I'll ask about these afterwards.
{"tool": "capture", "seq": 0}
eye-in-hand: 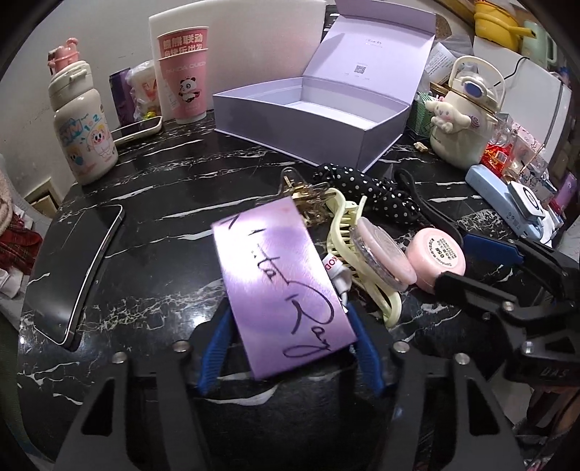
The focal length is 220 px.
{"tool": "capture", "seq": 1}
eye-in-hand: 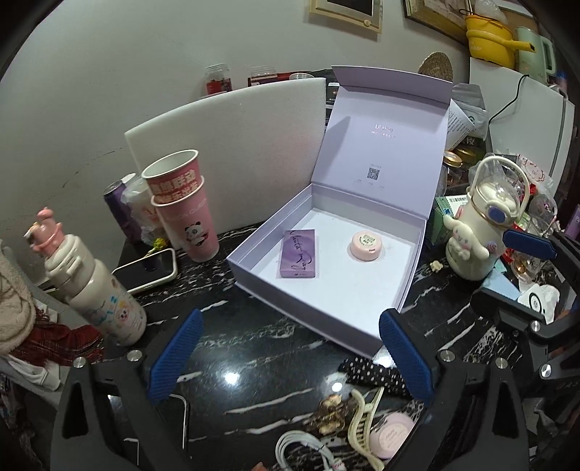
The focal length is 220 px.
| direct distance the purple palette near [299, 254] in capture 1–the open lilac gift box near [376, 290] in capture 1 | 12.5 cm |
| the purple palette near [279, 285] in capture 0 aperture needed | 4.9 cm |
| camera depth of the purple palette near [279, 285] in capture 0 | 10.3 cm |
